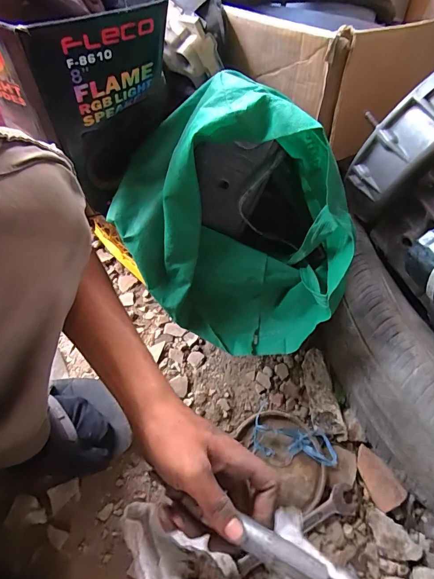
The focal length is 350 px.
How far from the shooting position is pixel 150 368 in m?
0.33

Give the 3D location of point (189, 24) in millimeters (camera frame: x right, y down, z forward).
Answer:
(-38, -370, 455)

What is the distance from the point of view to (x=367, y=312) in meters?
0.47

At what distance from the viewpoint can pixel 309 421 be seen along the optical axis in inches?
21.95

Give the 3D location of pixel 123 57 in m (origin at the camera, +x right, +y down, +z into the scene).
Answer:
(-0.096, -0.240, 0.344)

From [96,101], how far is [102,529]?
522mm

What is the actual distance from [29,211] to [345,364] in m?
0.46

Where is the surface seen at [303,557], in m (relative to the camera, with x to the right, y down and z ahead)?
(0.066, 0.200, 0.284)

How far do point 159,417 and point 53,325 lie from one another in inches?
4.45

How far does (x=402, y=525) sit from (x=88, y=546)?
1.343ft

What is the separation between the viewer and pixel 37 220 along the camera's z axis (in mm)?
204

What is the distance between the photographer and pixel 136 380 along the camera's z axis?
32.0cm

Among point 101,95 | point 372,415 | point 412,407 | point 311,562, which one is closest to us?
point 311,562

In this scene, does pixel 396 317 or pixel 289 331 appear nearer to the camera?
pixel 396 317

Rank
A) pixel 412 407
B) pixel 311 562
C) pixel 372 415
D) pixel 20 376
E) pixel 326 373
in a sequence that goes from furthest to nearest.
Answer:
pixel 326 373 → pixel 372 415 → pixel 412 407 → pixel 20 376 → pixel 311 562

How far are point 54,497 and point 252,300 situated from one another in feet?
1.20

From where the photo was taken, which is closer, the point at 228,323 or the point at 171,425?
the point at 171,425

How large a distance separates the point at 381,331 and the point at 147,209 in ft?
1.14

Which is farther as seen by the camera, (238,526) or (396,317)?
(396,317)

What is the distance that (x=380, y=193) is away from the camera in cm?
46.5

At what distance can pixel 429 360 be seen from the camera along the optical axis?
1.366 feet

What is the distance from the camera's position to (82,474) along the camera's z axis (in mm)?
504

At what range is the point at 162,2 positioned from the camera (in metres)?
0.32
